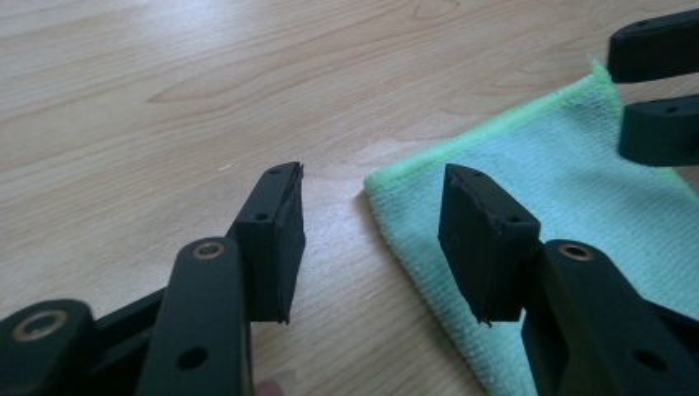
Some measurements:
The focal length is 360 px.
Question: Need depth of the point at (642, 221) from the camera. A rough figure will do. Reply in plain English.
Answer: Maybe 13 centimeters.

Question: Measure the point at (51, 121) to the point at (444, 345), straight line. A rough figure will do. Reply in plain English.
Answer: I get 15 centimeters.

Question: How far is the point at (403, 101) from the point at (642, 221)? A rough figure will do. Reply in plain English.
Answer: That's roughly 10 centimeters.

